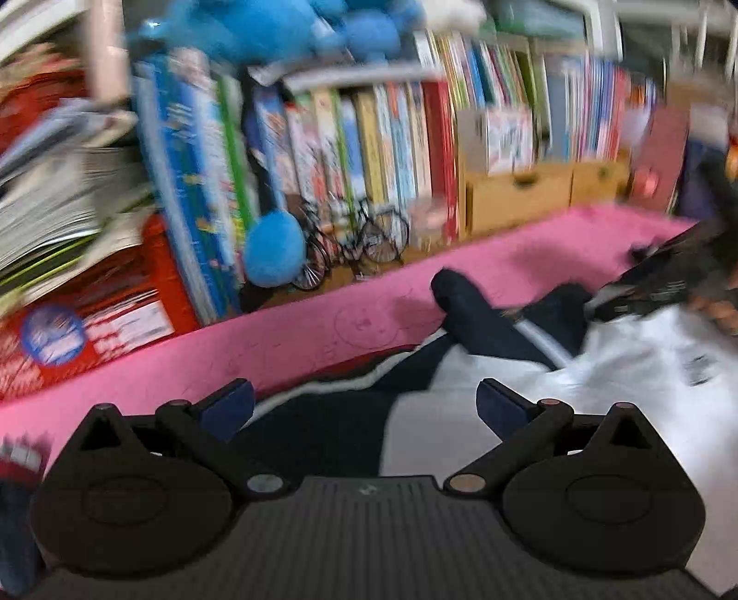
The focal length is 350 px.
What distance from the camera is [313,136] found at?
0.35 metres

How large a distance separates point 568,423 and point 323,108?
1.227 ft

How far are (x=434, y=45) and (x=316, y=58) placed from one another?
0.592ft

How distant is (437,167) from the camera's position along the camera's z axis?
420 mm

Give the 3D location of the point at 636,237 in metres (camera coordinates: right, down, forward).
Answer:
(0.438, -0.103, 0.433)

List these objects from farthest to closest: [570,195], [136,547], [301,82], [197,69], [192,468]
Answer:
[570,195], [301,82], [197,69], [192,468], [136,547]

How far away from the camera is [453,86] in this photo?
1.340ft

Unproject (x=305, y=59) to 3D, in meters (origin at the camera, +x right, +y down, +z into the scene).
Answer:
(-0.068, -0.258, 0.302)

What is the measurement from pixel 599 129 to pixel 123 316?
0.83 metres

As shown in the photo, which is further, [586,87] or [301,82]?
[586,87]

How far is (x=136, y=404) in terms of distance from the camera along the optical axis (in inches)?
10.19

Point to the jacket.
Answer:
(461, 416)

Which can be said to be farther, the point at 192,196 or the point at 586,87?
the point at 586,87

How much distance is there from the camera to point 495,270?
0.39m

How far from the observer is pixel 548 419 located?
81 mm

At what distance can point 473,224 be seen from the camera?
1.482 ft

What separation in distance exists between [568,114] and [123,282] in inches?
26.96

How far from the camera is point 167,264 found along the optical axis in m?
0.30
